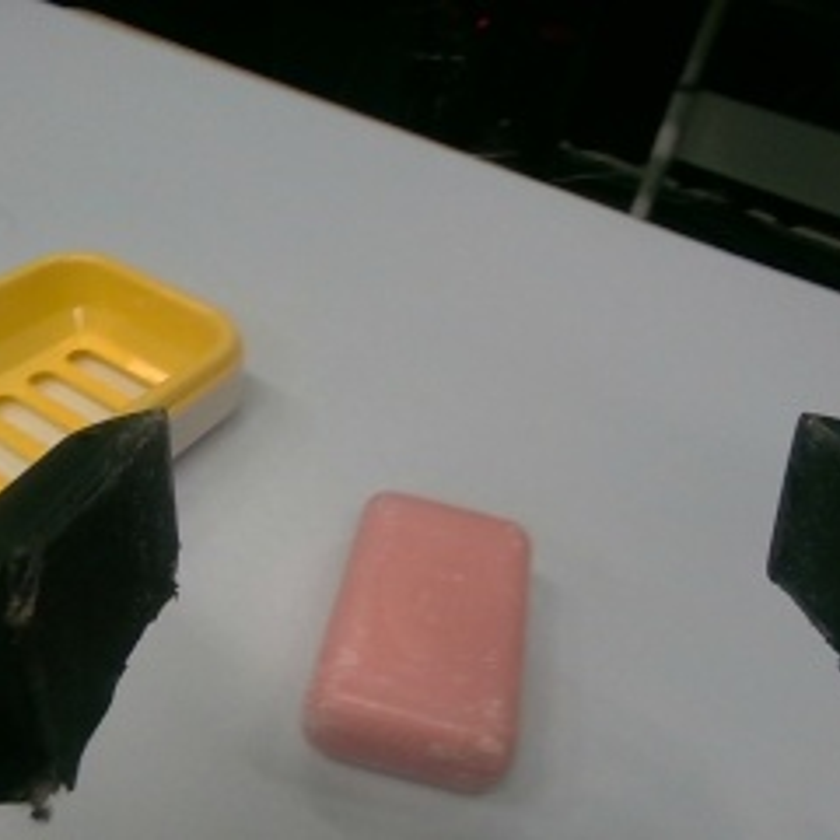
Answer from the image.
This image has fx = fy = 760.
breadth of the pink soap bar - 0.050 m
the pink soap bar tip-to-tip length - 0.073 m
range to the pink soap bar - 0.184 m
